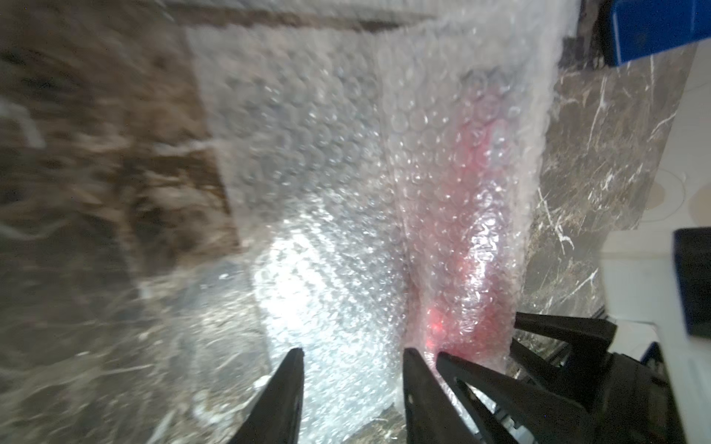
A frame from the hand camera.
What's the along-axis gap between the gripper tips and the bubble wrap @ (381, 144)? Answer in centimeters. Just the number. 8.8
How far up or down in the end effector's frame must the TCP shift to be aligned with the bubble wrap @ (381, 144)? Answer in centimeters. 6.0 up
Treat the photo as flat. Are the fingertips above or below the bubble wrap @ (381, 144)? below
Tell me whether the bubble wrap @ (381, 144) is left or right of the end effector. right
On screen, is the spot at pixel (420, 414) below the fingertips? yes
